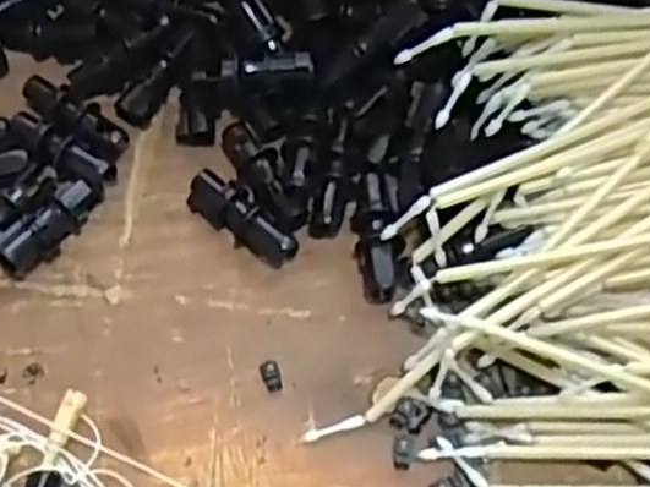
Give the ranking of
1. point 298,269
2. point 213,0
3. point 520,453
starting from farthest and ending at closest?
point 213,0 → point 298,269 → point 520,453

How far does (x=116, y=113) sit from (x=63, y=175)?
0.050m

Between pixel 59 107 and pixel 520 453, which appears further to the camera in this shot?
pixel 59 107

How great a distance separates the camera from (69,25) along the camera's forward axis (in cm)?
50.1

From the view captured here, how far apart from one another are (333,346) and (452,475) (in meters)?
0.083

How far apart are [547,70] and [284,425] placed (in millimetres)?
217

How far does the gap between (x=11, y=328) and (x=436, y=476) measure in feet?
0.731

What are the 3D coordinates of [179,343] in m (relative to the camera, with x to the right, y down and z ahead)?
(-0.074, 0.051, 0.448)

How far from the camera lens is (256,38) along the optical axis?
49.3 cm

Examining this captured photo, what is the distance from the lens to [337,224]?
47.2 centimetres

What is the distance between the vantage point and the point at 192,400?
17.18 inches

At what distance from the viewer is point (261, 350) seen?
44.6 cm

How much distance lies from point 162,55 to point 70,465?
228mm

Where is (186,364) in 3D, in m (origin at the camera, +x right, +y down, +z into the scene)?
(-0.070, 0.061, 0.444)

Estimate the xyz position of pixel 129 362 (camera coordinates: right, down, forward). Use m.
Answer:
(-0.099, 0.060, 0.443)

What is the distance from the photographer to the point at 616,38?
17.73 inches

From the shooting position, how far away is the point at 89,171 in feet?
1.525

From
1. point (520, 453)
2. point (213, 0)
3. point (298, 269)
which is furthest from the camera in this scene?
point (213, 0)

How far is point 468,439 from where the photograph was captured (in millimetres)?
431

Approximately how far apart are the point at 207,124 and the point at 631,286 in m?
0.232

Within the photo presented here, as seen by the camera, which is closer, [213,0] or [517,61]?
[517,61]

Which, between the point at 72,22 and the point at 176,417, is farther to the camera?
the point at 72,22

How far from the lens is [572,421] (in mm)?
429
